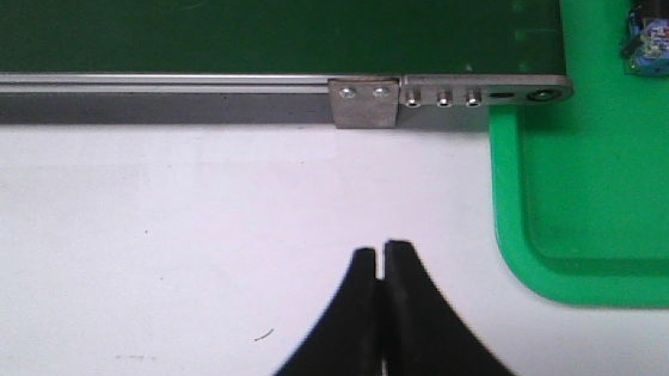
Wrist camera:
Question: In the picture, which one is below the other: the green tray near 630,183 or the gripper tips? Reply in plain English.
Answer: In the picture, the gripper tips are below the green tray near 630,183.

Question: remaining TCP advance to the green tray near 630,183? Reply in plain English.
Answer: Roughly 195 millimeters ahead of the tips.

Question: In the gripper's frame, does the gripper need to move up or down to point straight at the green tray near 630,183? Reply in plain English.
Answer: Move down.

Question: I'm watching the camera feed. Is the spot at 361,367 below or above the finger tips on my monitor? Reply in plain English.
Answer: In the picture, the spot at 361,367 is below the finger tips.

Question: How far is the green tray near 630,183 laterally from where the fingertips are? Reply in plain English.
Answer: 133 millimeters right or so.

